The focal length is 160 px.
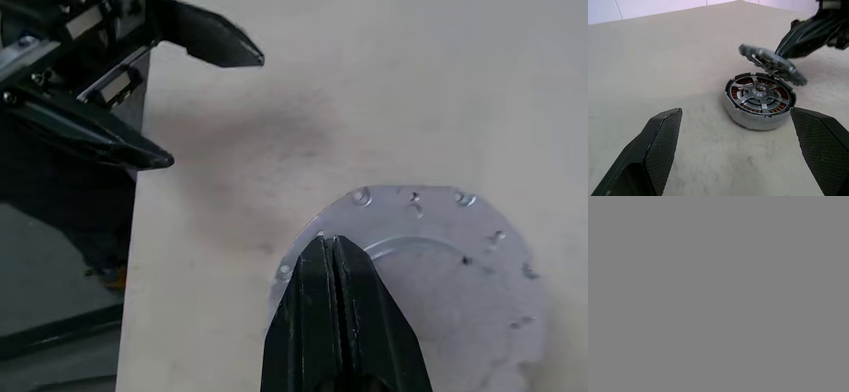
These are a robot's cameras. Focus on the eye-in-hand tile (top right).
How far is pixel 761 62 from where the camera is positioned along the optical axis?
0.562ft

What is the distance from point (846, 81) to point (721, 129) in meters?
0.217

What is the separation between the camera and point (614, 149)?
0.157m

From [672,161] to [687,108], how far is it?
0.124 meters

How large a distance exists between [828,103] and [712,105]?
14.9 centimetres

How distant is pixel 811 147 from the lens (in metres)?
0.081

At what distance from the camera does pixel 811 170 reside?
81 mm

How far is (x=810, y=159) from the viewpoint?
0.269ft

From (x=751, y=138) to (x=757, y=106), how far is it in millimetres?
35

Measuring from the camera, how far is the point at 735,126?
0.590ft

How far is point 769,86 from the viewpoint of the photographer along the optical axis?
0.641 ft

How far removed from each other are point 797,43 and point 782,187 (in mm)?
131

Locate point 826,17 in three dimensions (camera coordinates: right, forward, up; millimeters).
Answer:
(106, 154, 80)

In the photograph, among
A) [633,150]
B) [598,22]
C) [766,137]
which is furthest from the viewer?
[598,22]

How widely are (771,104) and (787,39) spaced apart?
0.225 ft

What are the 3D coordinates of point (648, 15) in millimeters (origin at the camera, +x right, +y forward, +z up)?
(-246, 561, 299)

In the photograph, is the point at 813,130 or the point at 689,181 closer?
the point at 813,130

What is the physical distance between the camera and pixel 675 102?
210mm

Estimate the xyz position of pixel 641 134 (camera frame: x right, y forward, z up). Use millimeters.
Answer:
(-32, 67, -15)

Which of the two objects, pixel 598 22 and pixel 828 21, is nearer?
pixel 828 21

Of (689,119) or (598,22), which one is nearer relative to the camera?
(689,119)

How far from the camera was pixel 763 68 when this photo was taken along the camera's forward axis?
0.181 metres

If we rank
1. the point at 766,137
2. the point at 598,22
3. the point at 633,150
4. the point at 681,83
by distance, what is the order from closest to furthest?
the point at 633,150 → the point at 766,137 → the point at 681,83 → the point at 598,22
